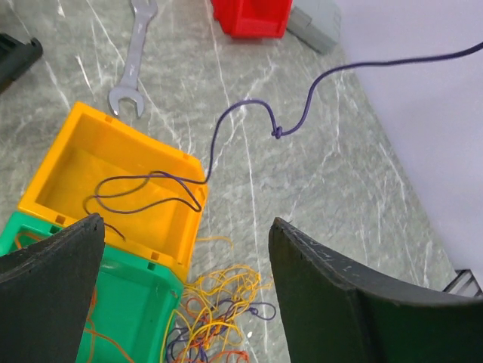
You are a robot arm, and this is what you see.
<question>In the camera's view, would moving the gripper a little to the right bring it sideways nearer to the wrench located at (126, 90)?</question>
<answer>No.</answer>
<question>To tow the wrench located at (126, 90) toward the nearer side edge of the picture, do you pull it left?</question>
<answer>Yes.</answer>
